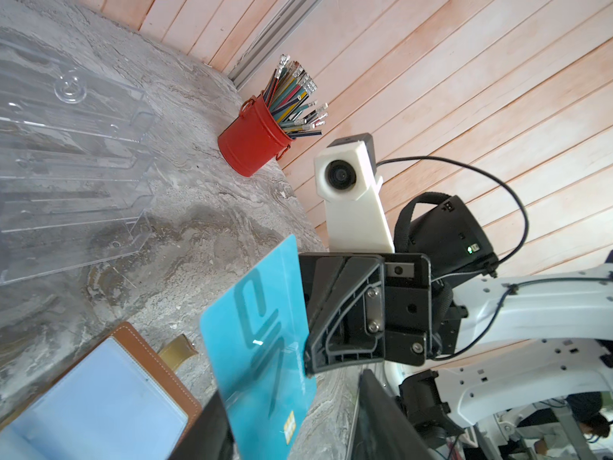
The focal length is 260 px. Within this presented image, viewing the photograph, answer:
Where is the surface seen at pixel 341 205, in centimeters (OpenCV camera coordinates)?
(2.4, -1.6, 18.3)

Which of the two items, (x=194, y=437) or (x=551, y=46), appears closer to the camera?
(x=194, y=437)

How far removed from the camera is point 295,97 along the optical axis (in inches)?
16.72

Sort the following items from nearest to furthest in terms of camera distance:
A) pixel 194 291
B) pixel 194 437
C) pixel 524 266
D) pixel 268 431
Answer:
pixel 194 437 → pixel 268 431 → pixel 194 291 → pixel 524 266

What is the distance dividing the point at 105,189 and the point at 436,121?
2.160 feet

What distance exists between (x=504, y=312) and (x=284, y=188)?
0.476m

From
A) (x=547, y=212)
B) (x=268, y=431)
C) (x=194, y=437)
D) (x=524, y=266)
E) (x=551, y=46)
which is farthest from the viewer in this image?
(x=524, y=266)

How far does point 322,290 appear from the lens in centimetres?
15.3

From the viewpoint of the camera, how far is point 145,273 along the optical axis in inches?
9.95

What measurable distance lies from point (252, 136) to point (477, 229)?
1.184 ft

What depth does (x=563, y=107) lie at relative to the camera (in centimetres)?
55.4

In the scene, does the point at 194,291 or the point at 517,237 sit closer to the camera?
the point at 194,291

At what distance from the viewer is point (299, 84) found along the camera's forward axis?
0.423 m

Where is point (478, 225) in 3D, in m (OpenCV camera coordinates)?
(0.142, -0.003, 0.219)

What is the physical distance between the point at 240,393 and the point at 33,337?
0.190 m

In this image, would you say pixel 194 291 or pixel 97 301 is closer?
pixel 97 301

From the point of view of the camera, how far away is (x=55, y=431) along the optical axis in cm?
15.1

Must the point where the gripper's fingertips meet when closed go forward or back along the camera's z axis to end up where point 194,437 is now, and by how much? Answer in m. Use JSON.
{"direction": "back", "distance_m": 0.030}

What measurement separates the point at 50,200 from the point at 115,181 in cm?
6.5

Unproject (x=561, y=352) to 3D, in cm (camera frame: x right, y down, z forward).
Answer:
(31.7, 14.2, 32.8)

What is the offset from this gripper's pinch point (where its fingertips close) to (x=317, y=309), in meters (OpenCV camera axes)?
(0.009, -0.013, 0.047)

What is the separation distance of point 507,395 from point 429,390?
0.320 feet

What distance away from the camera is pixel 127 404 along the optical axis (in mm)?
187

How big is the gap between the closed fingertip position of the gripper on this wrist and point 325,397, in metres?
0.360

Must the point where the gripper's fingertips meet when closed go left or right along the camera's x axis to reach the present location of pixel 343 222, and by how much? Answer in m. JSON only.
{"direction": "right", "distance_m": 0.031}

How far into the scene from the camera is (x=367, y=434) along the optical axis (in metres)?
0.078

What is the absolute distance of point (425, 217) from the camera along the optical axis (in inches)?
9.77
